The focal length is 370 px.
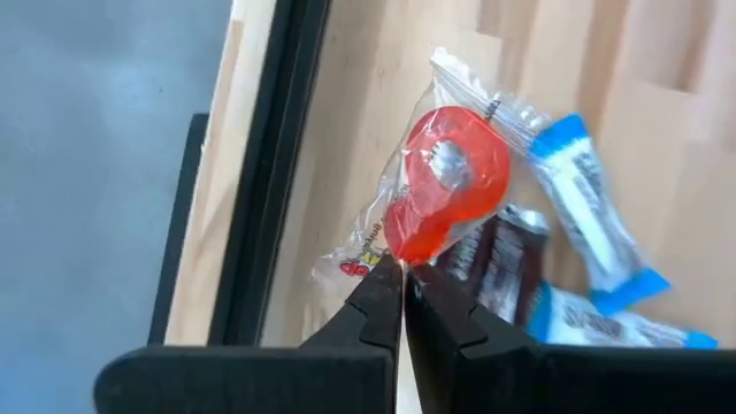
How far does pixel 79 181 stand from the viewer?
1.003 meters

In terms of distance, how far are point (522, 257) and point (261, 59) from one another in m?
0.145

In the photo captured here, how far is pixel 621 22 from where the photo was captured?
0.177 m

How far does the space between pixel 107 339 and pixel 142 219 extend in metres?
0.349

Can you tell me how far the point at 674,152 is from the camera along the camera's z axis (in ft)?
0.594

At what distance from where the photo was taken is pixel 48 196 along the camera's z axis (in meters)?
1.001

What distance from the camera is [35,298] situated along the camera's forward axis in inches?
39.66

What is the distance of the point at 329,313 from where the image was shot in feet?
0.587

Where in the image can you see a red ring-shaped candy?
(451,177)

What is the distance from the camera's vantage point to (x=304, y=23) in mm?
158

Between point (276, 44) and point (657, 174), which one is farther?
point (657, 174)

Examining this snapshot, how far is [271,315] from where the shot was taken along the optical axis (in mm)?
178

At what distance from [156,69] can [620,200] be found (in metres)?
1.145

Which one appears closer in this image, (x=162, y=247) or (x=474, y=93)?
(x=474, y=93)

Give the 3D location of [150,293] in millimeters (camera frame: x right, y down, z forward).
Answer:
(-609, 231, 1020)

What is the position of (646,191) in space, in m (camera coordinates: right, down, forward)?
(0.136, -0.009, 0.181)

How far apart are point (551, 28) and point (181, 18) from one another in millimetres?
1108
